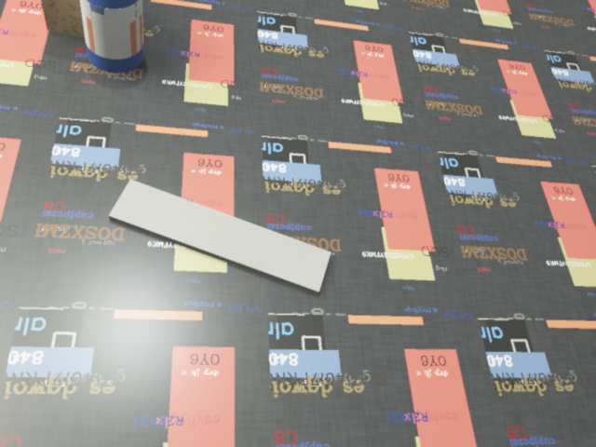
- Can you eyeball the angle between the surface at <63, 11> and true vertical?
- 0 deg
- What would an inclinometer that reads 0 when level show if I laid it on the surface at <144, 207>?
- 0 deg
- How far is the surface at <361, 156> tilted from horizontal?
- 0 deg
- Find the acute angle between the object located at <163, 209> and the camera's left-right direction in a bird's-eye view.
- 16 deg
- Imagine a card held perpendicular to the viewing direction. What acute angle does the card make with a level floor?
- 34 deg
